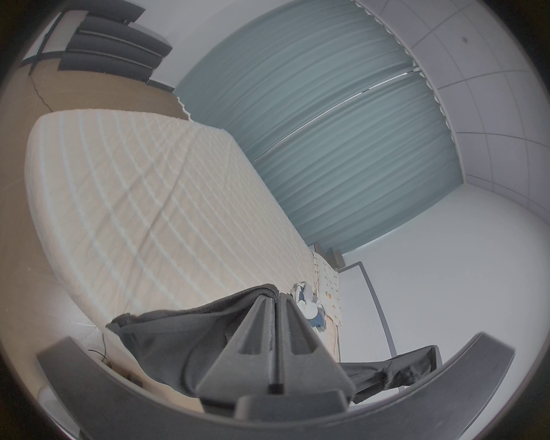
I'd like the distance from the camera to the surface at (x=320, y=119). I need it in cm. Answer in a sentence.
The depth of the surface at (x=320, y=119) is 137.6 cm.

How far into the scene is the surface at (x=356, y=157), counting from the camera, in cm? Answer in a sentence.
From the viewpoint of this photo, the surface at (x=356, y=157) is 146.0 cm away.

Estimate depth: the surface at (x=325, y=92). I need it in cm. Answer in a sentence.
The depth of the surface at (x=325, y=92) is 124.4 cm.

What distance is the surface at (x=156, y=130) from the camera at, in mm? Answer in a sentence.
The camera sees the surface at (x=156, y=130) at a depth of 498 mm.

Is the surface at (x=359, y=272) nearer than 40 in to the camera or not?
no

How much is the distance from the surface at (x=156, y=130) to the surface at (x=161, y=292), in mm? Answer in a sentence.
Going straight from the surface at (x=156, y=130) to the surface at (x=161, y=292) covers 668 mm.

